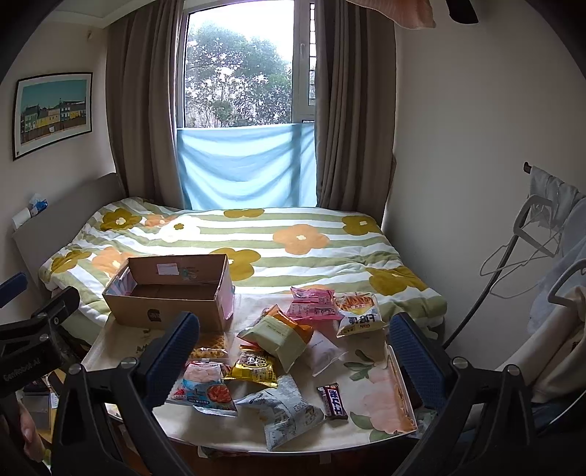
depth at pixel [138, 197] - 4.6 ft
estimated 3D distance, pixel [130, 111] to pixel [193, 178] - 2.6 ft
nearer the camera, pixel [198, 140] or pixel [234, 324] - Pixel [234, 324]
